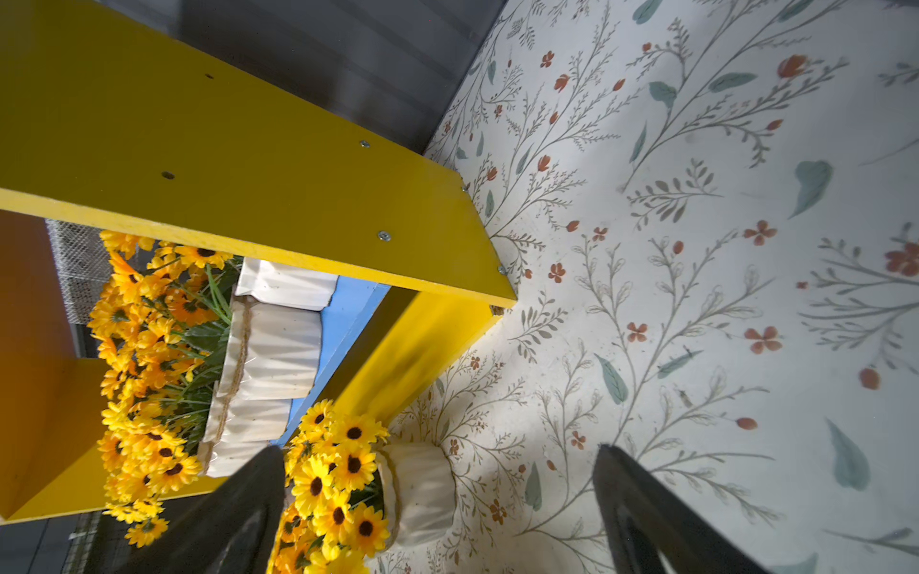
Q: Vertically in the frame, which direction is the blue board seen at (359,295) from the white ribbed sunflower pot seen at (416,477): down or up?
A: Up
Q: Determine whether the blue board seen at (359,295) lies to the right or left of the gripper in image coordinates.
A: Left
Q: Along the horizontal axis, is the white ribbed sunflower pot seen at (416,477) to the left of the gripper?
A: Yes
